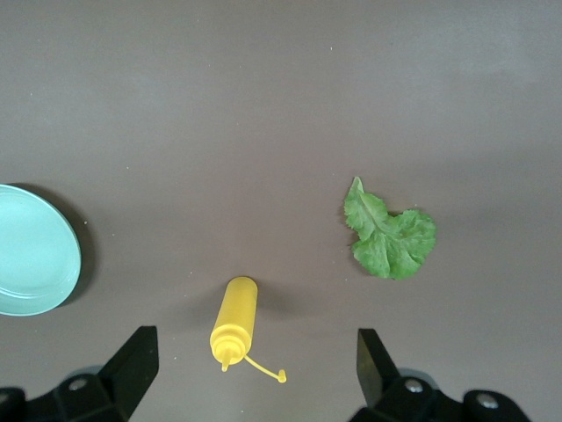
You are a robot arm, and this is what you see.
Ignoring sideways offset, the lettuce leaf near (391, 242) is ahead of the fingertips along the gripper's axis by 325 mm.
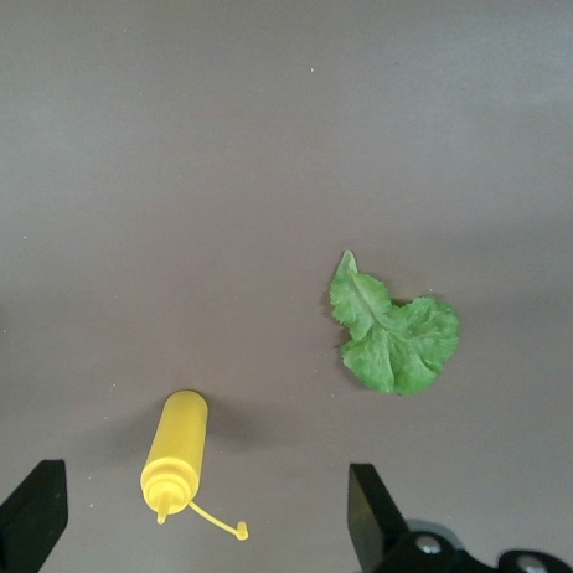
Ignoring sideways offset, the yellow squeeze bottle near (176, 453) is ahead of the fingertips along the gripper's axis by 225 mm.
